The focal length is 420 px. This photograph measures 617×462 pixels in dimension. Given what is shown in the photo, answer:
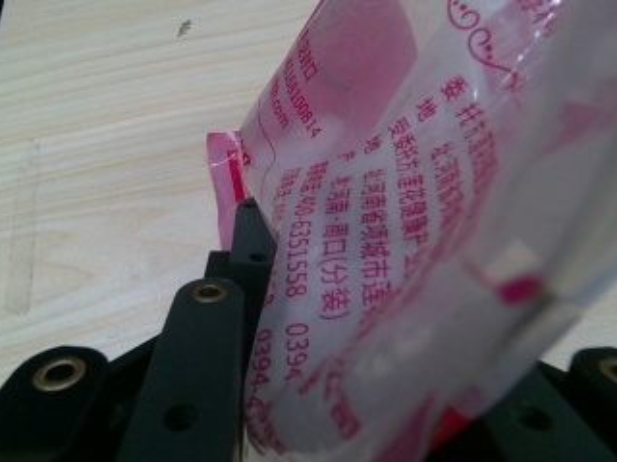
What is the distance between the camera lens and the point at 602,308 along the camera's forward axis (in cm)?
14.4

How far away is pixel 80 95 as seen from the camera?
0.203m

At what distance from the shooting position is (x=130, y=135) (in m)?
0.187

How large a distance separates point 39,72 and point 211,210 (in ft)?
0.462

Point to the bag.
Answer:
(444, 220)

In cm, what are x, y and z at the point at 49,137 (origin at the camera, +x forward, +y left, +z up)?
(18.8, 12.3, 4.5)

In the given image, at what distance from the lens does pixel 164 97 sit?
20.0cm

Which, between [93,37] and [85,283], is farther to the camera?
[93,37]

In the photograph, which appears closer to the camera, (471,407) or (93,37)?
(471,407)

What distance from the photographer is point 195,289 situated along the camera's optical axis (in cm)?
7.7

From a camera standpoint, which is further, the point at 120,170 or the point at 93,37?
the point at 93,37

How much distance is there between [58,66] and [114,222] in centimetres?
11.7

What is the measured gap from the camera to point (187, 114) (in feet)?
0.635

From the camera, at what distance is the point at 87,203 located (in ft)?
0.550

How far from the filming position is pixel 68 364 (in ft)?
0.198

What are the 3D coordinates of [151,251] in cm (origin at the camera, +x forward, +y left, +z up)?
(15.5, 6.0, -0.8)

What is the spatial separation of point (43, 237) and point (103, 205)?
2.6 cm
